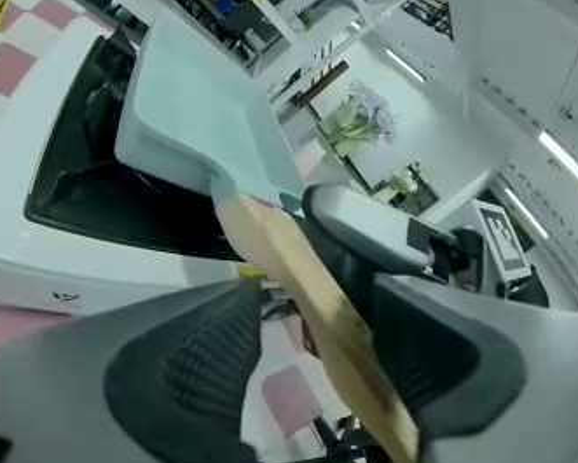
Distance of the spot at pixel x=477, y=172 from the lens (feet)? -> It's about 12.3 ft away.
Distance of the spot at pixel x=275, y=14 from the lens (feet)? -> It's about 3.1 ft away.
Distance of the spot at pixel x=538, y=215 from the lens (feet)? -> It's about 12.1 ft away.
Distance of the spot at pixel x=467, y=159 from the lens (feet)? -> It's about 12.5 ft away.
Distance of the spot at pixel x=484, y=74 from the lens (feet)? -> It's about 8.5 ft away.
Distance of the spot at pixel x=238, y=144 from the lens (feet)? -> It's about 0.8 ft away.
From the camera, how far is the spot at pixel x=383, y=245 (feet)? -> Roughly 0.4 ft.
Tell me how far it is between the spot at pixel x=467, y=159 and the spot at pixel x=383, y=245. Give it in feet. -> The distance is about 16.1 ft.
